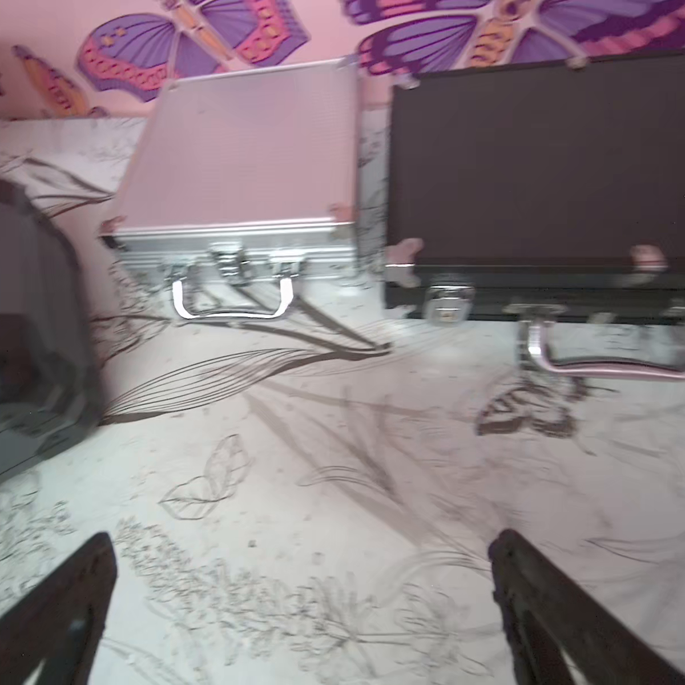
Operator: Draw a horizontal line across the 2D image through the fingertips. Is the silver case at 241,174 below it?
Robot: No.
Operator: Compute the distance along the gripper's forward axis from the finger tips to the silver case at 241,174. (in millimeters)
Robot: Something like 285 millimeters.
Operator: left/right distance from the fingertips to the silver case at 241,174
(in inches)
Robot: That's 2.1 inches to the left.
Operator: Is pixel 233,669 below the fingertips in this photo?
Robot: Yes.
